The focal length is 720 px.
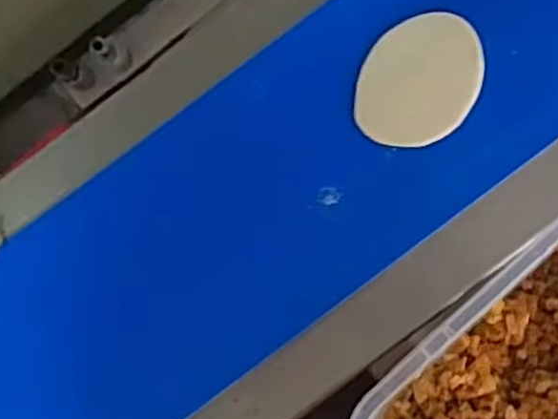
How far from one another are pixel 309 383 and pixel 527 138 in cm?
26.8

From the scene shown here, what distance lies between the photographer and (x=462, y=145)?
55.8 cm

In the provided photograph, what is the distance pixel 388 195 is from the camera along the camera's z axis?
1.869 feet

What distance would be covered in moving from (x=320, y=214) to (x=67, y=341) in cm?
26.1

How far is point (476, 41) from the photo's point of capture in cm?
55.1

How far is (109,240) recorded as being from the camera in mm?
648

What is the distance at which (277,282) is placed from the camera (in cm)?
60.3

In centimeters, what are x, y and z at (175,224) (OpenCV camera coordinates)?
(-8.1, 1.4, 63.6)

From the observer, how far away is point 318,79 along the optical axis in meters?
0.574

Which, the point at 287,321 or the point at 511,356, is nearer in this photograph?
the point at 511,356

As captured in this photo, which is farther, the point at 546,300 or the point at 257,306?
the point at 257,306

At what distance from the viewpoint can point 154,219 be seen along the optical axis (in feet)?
2.103

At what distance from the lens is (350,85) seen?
0.571m

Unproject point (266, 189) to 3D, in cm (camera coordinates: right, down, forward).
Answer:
(-0.7, -1.6, 59.9)

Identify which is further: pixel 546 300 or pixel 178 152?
pixel 178 152

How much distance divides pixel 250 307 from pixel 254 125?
0.152 meters

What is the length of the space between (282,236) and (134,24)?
604mm

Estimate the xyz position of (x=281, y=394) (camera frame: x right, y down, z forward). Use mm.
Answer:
(4, 153, 604)

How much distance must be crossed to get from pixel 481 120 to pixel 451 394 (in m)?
0.214

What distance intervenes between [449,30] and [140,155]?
0.269 meters

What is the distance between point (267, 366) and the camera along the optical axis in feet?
1.965
